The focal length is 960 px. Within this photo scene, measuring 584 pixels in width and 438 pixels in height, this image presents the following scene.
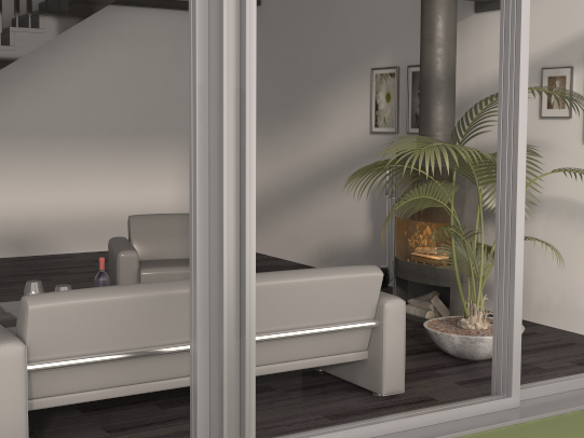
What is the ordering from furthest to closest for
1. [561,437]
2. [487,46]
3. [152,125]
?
[152,125]
[487,46]
[561,437]

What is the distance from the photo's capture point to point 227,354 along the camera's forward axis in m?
3.86

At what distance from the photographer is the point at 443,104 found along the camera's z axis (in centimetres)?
680

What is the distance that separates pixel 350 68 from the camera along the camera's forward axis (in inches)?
348

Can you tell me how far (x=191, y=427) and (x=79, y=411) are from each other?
101 centimetres

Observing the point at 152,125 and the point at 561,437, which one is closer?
the point at 561,437

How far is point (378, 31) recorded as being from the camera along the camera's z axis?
841 cm

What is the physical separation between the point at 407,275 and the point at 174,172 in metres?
4.67

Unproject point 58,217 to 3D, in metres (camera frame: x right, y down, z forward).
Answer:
(-2.49, -0.02, 10.38)

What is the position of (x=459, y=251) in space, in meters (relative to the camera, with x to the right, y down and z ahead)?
(1.03, 0.20, 5.82)

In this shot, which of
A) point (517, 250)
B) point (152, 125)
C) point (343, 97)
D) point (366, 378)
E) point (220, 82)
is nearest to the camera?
point (220, 82)

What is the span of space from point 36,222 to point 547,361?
246 inches

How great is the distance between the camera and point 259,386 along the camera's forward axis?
5.24 meters

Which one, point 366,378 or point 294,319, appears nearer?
point 294,319

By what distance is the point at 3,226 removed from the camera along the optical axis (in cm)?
1011

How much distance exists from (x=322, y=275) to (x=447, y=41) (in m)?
2.76

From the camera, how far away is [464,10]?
740 centimetres

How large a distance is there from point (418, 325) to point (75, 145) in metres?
5.07

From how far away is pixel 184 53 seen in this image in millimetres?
10935

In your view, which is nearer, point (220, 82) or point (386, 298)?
point (220, 82)

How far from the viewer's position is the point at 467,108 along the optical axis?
7.43 metres

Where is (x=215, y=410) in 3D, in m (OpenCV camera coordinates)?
(-0.31, 0.78, 3.94)

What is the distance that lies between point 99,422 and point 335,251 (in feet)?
15.8
